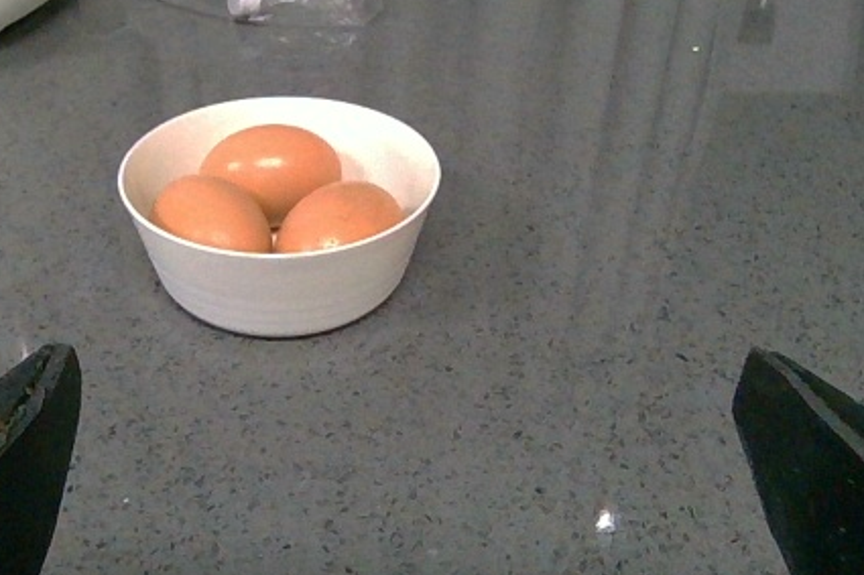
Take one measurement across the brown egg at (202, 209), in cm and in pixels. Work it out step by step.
Actual span ≈ 4.4 cm
Endpoints: (154, 200), (268, 223)
Span in pixels = √((268 - 154)² + (223 - 200)²) = 116 px
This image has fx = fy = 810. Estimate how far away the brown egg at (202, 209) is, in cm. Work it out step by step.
Depth = focal length · actual span / span in pixels = 810 · 4.4 / 116 = 30.7 cm
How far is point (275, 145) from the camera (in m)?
0.323
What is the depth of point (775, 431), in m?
0.093
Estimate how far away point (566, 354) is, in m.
0.286
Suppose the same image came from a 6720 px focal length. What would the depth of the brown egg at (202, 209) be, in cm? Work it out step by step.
Depth = focal length · actual span / span in pixels = 6720 · 4.4 / 116 = 254.9 cm
